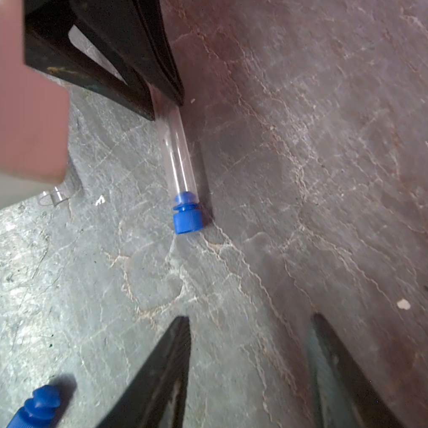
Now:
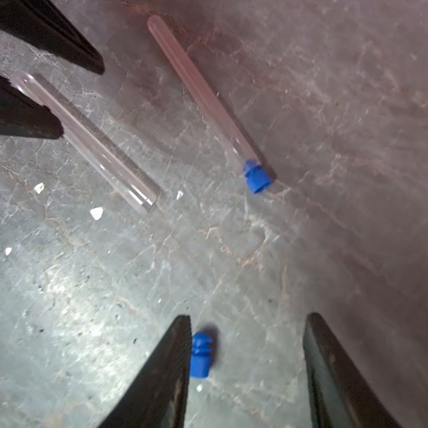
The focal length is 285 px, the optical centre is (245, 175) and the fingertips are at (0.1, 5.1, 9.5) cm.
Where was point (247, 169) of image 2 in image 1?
[179, 201]
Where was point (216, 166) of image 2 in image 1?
[157, 184]
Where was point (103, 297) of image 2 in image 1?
out of view
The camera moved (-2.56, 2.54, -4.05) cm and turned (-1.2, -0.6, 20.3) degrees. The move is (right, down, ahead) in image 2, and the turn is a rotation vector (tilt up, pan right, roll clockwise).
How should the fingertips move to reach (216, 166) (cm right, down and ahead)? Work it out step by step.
Same point in image 1: (157, 184)
Lens distortion: small
With the camera's turn undone = (157, 184) rotated by (1.2, 0.6, -20.3) degrees = (168, 207)
Parallax in x = 168 - 216 = -48 px
Pixels from centre = 168 - 245 = -77 px
Depth = (focal length * move right - pixels from centre * move ahead) / parallax = (285 * (-2.56) - (-77) * (-4.05)) / (-48) = (-729.6 - 311.85) / (-48) = -1041.45 / (-48) = 21.7 cm
Right of the camera = (x - centre x) * depth / focal length = (216 - 245) * 21.7 / 285 = -2.2 cm
Down from the camera = (y - centre y) * depth / focal length = (166 - 175) * 21.7 / 285 = -0.7 cm
From the fingertips = (right, down, depth) - fingertips = (-2.2, -0.7, 21.7) - (0.1, 5.1, 9.5) = (-2.3, -5.8, 12.2) cm
If I closed now, would that point be between the fingertips? no
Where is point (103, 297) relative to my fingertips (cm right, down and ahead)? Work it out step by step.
Same point in image 1: out of view, so can't triangulate
Estimated depth: about 19.1 cm
Right of the camera: about -9.5 cm
Down from the camera: about 7.6 cm
From the fingertips = (right, down, depth) - fingertips = (-9.5, 7.6, 19.1) - (0.1, 5.1, 9.5) = (-9.6, 2.5, 9.6) cm
If I closed now, would that point be between the fingertips? no
